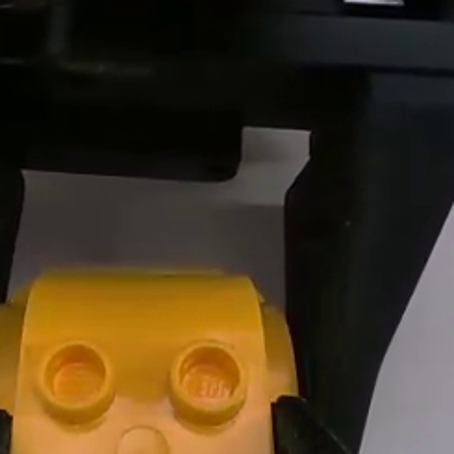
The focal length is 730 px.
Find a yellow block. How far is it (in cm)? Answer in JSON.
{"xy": [139, 380], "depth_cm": 9.2}
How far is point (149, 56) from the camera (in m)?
0.113
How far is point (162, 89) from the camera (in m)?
0.122
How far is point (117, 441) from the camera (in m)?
0.087
